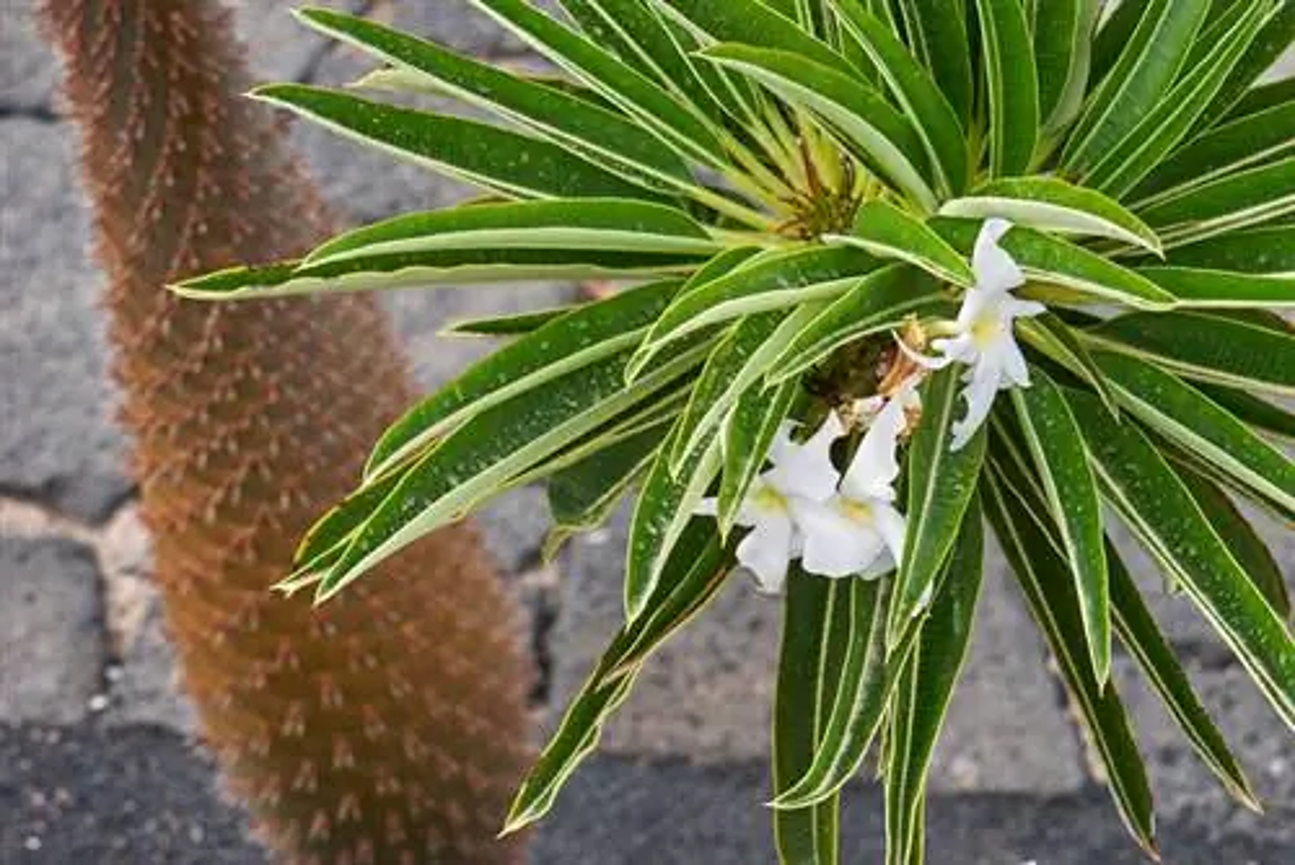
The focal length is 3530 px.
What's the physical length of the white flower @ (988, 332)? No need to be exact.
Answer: It's about 8 cm long.
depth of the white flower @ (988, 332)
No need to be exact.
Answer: 127 cm or so.
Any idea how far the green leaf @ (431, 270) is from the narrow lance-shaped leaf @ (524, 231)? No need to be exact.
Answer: About 5 cm.
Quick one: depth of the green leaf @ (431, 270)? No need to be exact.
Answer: Close to 136 cm.
